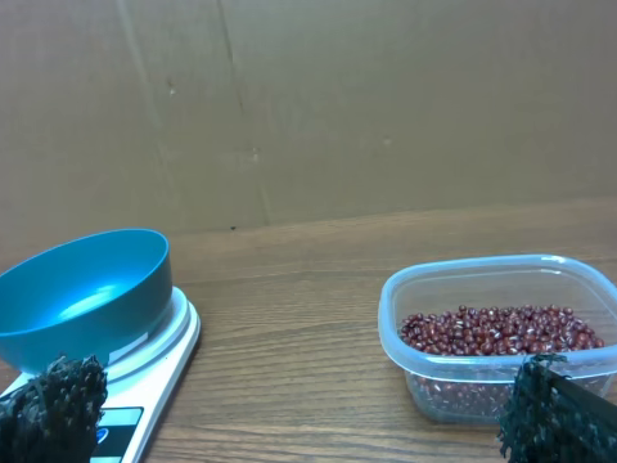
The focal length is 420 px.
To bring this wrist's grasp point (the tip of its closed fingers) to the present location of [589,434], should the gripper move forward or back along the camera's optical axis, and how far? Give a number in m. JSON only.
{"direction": "back", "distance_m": 0.024}

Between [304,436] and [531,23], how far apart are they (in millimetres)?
509

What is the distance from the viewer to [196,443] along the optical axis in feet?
1.021

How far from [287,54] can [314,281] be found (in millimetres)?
293

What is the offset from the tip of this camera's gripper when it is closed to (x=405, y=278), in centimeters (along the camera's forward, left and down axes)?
(23.6, -7.7, 0.3)

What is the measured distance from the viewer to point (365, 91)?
0.546 metres

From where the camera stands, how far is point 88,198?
26.83 inches

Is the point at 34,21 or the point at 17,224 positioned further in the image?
the point at 17,224

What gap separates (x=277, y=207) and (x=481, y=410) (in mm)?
435

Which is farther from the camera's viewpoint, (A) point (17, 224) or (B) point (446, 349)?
(A) point (17, 224)

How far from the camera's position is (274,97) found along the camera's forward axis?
1.859 ft

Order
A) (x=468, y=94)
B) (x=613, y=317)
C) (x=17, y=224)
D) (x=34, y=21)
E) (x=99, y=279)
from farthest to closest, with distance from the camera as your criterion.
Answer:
1. (x=17, y=224)
2. (x=34, y=21)
3. (x=468, y=94)
4. (x=99, y=279)
5. (x=613, y=317)

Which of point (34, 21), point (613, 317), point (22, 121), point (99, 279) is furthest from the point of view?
point (22, 121)

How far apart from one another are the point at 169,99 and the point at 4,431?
585mm

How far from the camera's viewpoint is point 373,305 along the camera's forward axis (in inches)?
16.83

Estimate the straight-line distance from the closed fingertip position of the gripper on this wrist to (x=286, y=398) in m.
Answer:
0.262

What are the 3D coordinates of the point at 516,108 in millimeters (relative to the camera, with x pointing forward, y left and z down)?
(530, -266, -157)

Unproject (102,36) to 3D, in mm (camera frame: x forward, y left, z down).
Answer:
(562, 279, -263)

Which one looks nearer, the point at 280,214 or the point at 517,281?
the point at 517,281

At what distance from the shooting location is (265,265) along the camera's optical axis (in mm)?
539

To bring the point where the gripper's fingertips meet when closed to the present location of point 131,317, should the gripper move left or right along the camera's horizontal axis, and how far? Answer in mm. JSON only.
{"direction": "left", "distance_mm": 142}

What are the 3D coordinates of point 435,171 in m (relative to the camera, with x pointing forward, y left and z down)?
(0.582, -0.177, -0.084)

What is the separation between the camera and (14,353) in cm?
31.0

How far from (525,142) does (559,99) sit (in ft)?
0.207

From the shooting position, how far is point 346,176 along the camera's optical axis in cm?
60.3

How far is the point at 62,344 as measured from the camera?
30.9 cm

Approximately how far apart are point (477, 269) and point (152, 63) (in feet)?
1.622
